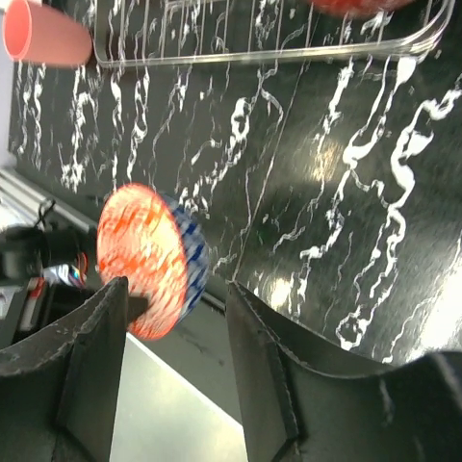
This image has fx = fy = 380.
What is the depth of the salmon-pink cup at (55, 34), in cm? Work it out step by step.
Actual size ≈ 12.0 cm
Edges: (3, 27), (91, 39)
Size in pixels = √((91 - 3)² + (39 - 27)²) = 89 px
Depth = focal length · actual size / size in pixels = 380 · 12.0 / 89 = 51.2 cm
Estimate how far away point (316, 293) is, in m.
0.378
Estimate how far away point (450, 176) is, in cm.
29.3
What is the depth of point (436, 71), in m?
0.291
